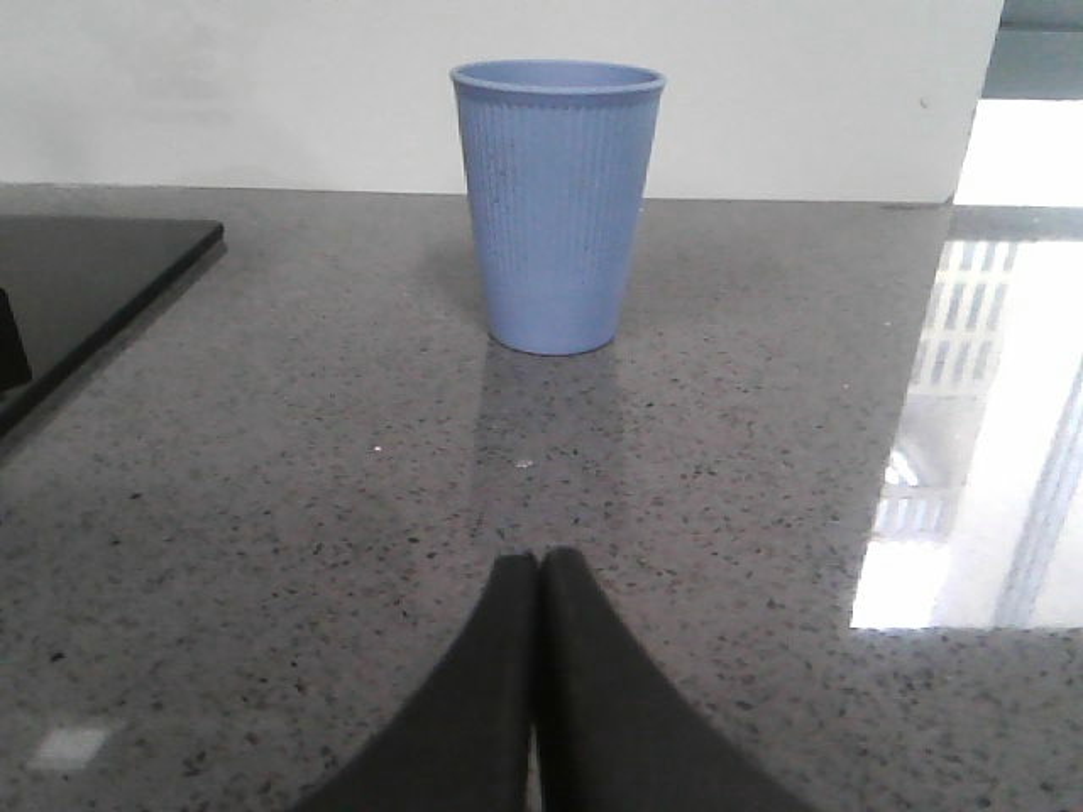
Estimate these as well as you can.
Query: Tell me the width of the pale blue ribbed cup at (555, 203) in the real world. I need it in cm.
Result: Looks like 6.7 cm.
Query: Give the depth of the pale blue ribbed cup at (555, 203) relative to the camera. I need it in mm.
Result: It's about 299 mm away.
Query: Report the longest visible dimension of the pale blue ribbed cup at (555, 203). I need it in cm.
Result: Somewhere around 12.1 cm.
